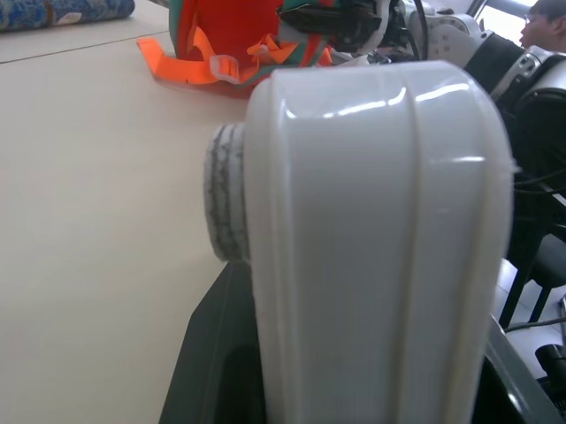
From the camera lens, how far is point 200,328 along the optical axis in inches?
2.47

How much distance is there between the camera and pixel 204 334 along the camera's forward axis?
0.202 feet

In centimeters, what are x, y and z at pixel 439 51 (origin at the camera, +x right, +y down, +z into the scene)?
(14.3, -14.9, 31.7)

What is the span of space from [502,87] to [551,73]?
0.114 ft

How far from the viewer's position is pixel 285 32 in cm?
30.4

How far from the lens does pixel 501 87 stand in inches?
11.99

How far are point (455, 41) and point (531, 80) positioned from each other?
7.3 centimetres

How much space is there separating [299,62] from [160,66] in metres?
0.136

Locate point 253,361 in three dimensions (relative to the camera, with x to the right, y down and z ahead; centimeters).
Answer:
(-0.5, 2.6, 6.0)

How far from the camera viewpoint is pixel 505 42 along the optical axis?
11.79 inches

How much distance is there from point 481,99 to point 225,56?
0.312m

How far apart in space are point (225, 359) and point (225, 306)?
1.0 cm

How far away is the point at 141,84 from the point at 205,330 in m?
0.316

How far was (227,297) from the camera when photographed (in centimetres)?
6.7

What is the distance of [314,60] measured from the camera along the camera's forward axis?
32.3 centimetres

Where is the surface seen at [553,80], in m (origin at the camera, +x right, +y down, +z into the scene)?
(0.220, -0.108, 0.280)

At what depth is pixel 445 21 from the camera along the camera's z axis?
0.308 metres

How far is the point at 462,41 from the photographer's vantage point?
0.307m
